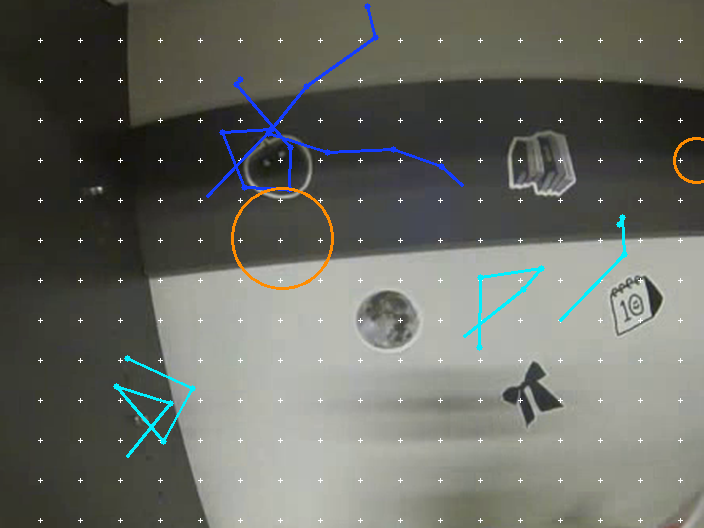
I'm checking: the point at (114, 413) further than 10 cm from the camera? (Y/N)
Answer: Y
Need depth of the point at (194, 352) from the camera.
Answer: 33.2 cm
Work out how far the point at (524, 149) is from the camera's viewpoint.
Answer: 30.0 cm
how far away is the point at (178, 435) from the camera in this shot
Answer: 33.7 cm
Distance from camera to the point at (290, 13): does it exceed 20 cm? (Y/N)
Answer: Y
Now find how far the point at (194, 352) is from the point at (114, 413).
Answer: 8.0 cm
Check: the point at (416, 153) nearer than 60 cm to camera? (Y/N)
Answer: Y
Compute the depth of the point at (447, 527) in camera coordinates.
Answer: 34.3 cm
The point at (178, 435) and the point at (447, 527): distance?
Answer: 22.6 cm
